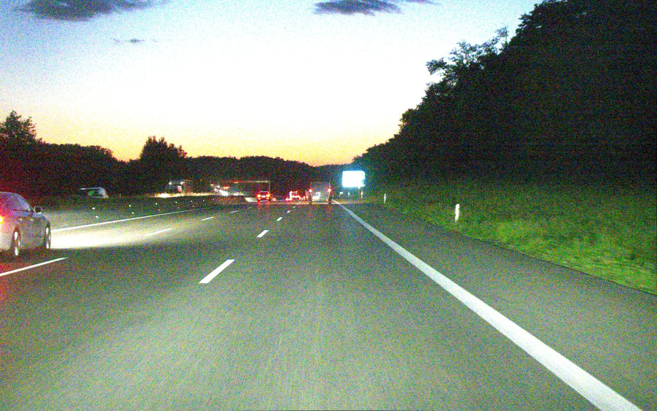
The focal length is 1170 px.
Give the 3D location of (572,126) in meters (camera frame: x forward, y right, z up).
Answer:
(56.77, 11.91, 3.57)

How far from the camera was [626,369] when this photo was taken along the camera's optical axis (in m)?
10.2

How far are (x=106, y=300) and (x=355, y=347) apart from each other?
17.3 feet

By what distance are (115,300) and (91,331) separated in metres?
3.21

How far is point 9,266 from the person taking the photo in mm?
22033

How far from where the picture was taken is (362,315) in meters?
14.1

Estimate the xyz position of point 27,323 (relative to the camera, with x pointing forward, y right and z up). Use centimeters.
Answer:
(1295, -330, -134)

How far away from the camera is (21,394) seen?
8620mm

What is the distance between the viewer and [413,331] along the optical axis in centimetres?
1269

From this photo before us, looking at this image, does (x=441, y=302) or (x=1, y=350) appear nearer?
(x=1, y=350)

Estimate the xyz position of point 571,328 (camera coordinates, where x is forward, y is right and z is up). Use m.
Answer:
(13.17, 2.75, -1.42)

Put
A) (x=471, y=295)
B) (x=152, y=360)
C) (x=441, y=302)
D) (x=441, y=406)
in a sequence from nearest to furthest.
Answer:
(x=441, y=406)
(x=152, y=360)
(x=441, y=302)
(x=471, y=295)

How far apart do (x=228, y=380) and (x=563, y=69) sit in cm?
5019

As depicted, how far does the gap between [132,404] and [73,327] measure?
466 centimetres

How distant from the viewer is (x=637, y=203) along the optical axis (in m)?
35.6

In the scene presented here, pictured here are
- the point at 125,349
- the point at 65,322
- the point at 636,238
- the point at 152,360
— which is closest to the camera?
the point at 152,360

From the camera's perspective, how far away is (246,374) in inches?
380

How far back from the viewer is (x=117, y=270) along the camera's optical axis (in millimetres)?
21184

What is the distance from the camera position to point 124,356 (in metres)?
10.6

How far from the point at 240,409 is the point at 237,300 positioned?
7.75 meters

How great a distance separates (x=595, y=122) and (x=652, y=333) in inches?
1714

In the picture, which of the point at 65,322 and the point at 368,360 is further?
the point at 65,322

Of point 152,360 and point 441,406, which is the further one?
point 152,360
